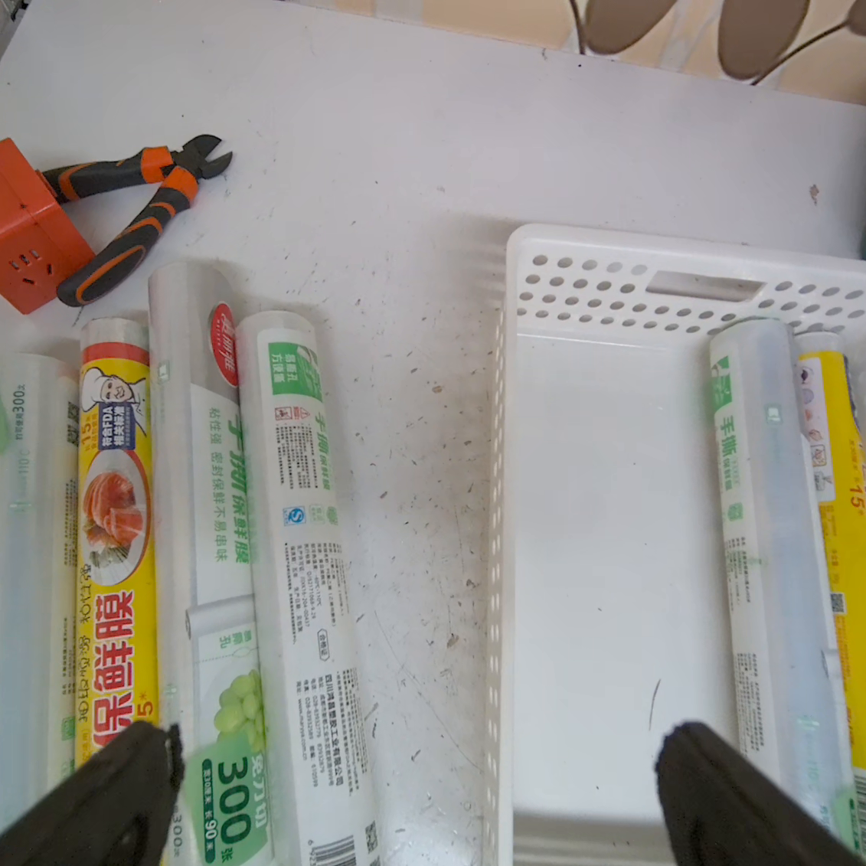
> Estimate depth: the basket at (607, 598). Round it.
31 centimetres.
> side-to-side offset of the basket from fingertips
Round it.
11 centimetres right.
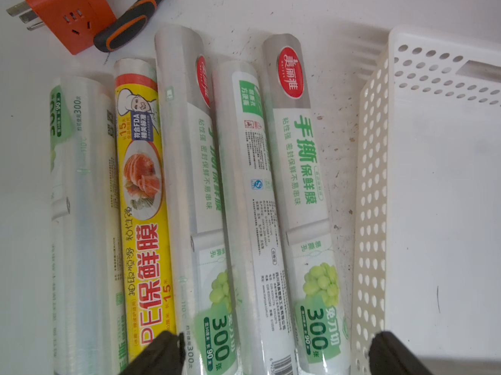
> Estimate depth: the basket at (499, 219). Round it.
30 centimetres.
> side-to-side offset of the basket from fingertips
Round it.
27 centimetres right.
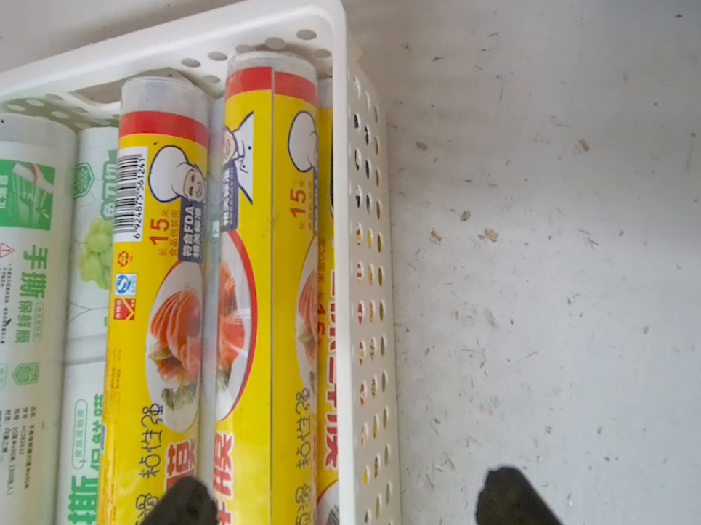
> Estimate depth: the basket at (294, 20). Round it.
19 centimetres.
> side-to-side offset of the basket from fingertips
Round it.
2 centimetres left.
